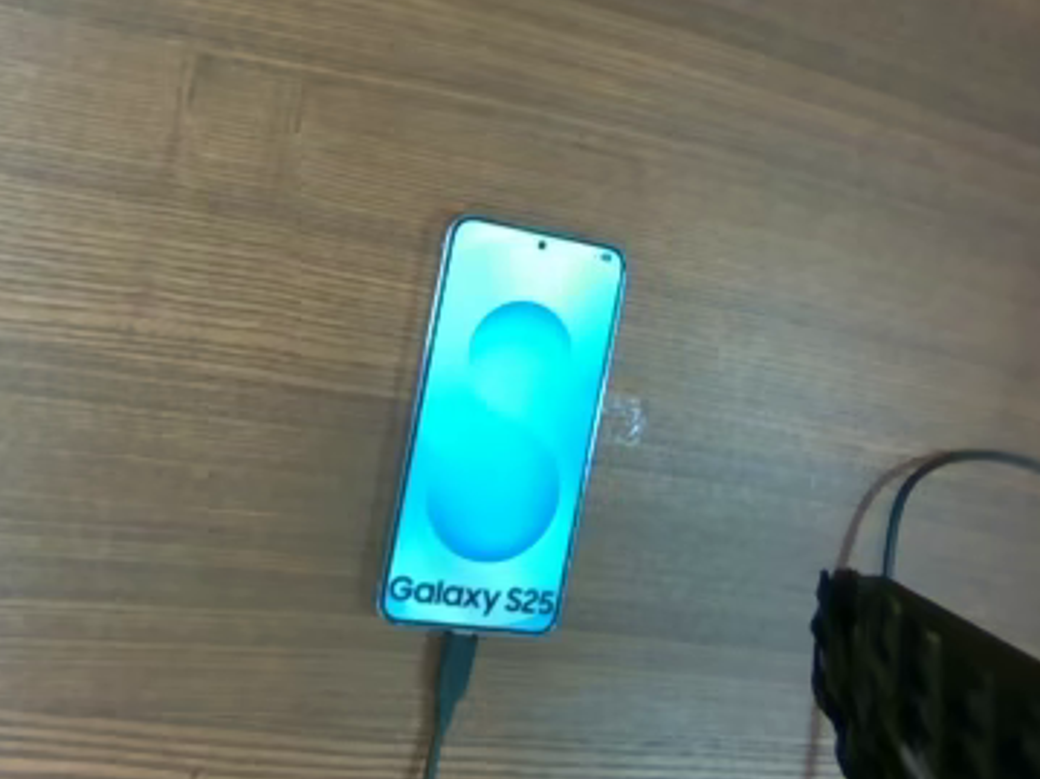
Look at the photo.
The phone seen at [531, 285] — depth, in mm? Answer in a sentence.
The photo places the phone seen at [531, 285] at a depth of 340 millimeters.
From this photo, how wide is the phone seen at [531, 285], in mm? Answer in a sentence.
To grasp the phone seen at [531, 285], the gripper must open about 69 millimeters.
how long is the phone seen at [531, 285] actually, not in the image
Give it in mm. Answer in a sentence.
Judging from the image, the phone seen at [531, 285] is about 146 millimeters long.
